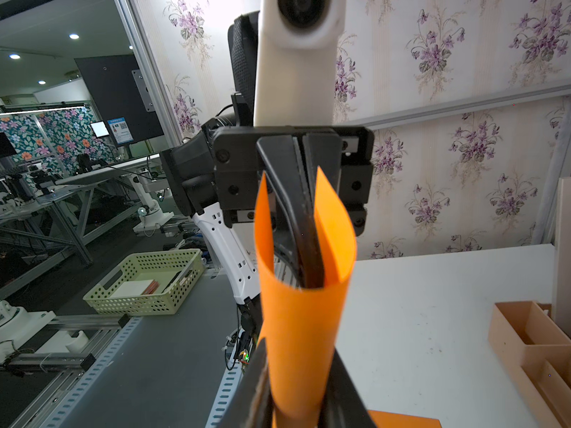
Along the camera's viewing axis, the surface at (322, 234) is 73 mm out.
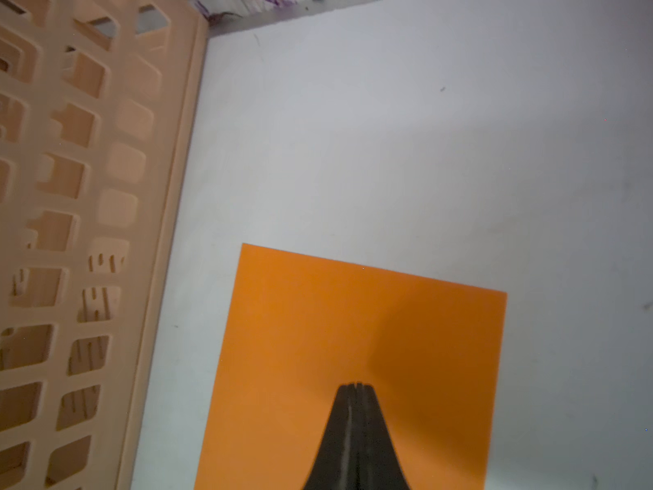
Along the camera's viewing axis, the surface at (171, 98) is 155 mm out.
